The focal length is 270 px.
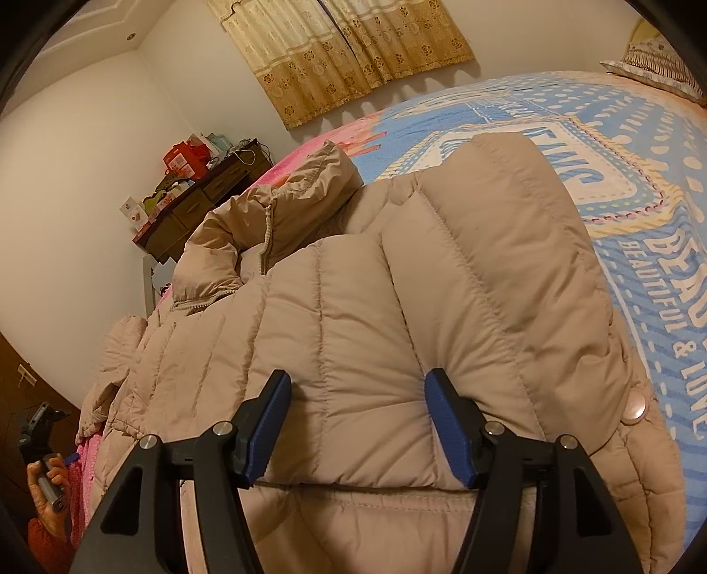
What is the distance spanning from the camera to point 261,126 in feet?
5.937

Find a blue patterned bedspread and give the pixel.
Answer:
[640, 199]

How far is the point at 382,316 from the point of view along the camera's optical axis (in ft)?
0.406

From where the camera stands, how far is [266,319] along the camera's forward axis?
0.468 feet

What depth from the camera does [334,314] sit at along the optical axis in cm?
12.9

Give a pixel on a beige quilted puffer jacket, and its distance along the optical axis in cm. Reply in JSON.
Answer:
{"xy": [397, 309], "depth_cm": 12.8}

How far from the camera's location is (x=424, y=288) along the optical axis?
11.9 centimetres

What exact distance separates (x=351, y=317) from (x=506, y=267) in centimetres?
7.1

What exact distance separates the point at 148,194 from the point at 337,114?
1.582m

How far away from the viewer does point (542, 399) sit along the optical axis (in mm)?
70

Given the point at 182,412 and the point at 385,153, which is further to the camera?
the point at 385,153

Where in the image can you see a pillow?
[659,71]

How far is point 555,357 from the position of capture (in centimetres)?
7.0

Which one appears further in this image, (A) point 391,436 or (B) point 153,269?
(B) point 153,269

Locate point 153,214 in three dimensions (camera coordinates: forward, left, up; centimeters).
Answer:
(122.8, 123.5, 52.9)

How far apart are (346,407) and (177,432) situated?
0.108 m

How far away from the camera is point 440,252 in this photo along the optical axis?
4.65 inches

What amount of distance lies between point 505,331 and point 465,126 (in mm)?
347

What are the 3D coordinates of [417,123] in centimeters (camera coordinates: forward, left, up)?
(41.1, -10.7, 32.6)

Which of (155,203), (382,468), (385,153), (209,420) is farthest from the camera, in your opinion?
(155,203)
